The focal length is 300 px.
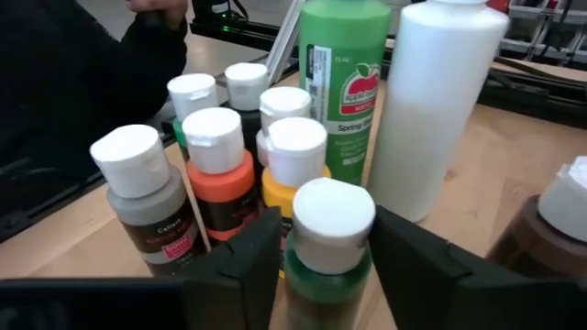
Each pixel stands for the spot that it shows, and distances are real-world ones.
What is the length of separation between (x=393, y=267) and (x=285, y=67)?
37.9 centimetres

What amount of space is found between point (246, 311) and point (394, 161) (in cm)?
15.0

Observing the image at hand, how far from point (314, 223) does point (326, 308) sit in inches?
1.49

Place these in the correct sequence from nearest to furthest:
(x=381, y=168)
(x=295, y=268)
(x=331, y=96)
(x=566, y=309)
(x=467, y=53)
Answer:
1. (x=566, y=309)
2. (x=295, y=268)
3. (x=467, y=53)
4. (x=331, y=96)
5. (x=381, y=168)

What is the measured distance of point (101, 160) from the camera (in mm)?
121

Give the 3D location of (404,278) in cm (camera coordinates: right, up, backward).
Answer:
(2.9, -2.9, -7.8)

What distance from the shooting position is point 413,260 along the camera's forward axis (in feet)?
0.24

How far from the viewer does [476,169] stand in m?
0.26

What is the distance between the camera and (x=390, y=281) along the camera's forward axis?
8.7 cm

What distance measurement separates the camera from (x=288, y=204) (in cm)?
13.7

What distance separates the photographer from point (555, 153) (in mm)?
279

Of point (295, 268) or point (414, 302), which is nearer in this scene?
point (414, 302)

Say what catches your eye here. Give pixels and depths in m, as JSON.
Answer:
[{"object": "white cap", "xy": [332, 220], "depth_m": 0.094}, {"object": "yellow bottle", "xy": [289, 179], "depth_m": 0.132}, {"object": "tall green bottle", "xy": [344, 87], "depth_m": 0.166}, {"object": "orange bottle", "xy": [220, 174], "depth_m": 0.145}]

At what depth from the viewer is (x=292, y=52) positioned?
1.365 ft

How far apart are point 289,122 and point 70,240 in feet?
0.61

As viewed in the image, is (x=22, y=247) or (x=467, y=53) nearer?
(x=467, y=53)

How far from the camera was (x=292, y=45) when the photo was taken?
39.0 cm

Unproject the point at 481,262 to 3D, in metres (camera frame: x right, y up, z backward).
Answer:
(0.040, -0.021, -0.064)
